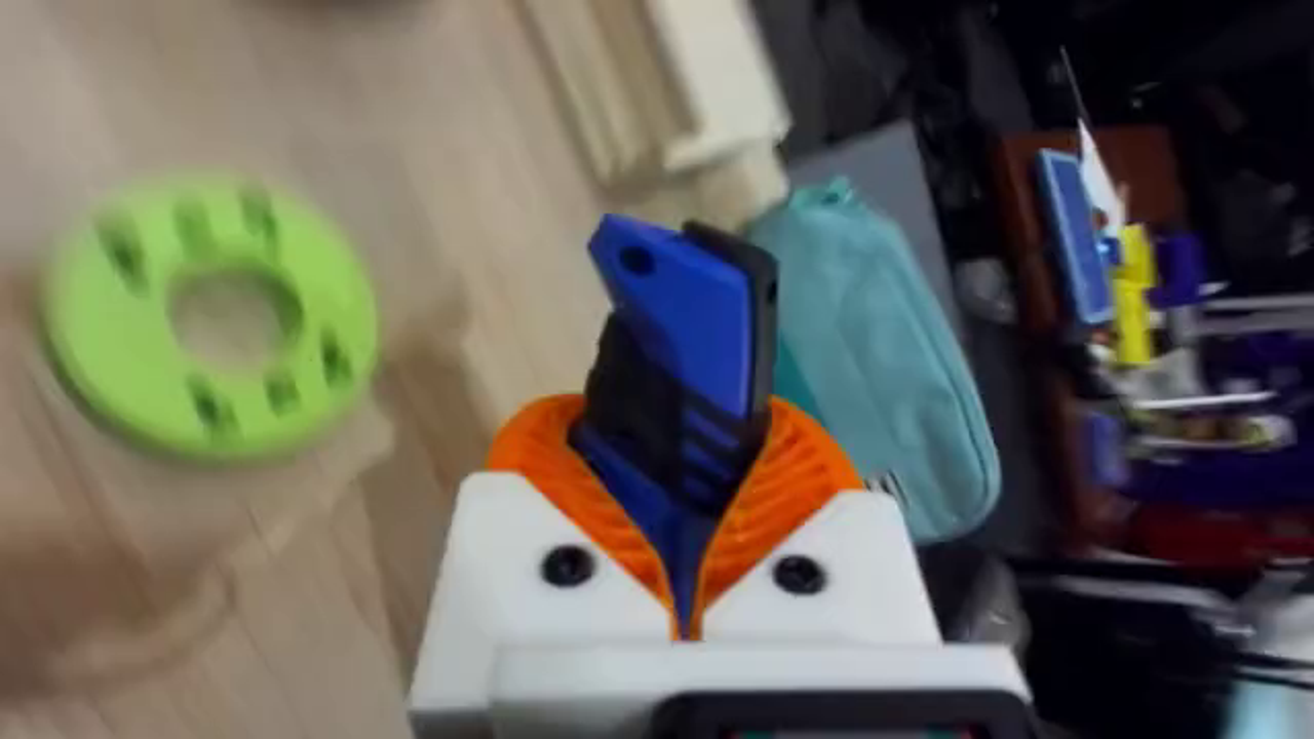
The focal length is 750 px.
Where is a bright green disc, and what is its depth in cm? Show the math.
Pixel: (189, 228)
Endpoints: (211, 179), (211, 456)
Apparent size = 456 - 179 = 277 px
True size: about 8.4 cm
Depth = focal length * true size / apparent size = 750 * 8.4 / 277 = 22.7 cm
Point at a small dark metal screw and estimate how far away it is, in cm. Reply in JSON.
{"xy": [567, 563], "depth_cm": 14.2}
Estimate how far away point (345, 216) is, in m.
0.28
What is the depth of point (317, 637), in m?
0.24
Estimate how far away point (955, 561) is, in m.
0.53
